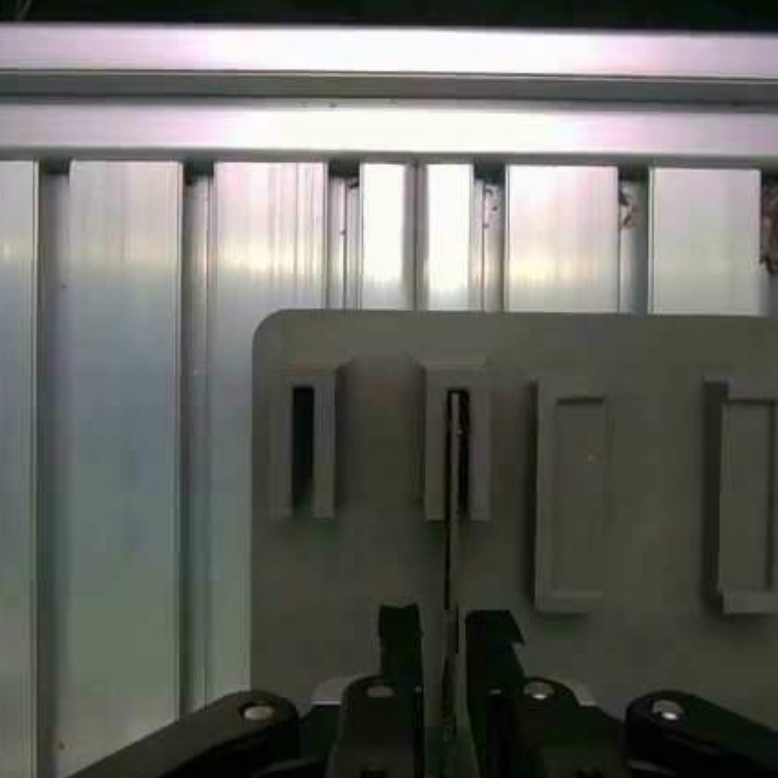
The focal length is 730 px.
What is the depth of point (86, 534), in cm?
19.8
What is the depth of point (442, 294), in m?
0.198
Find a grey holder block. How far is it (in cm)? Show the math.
Pixel: (749, 461)
Edges: (747, 614), (750, 381)
Span in pixels = sqrt((750 - 747)**2 + (614 - 381)**2) = 233 px
Physical span ~ 5.9 cm
Depth = focal length * physical span / span in pixels = 730 * 5.9 / 233 = 18.5 cm
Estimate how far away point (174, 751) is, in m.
0.084
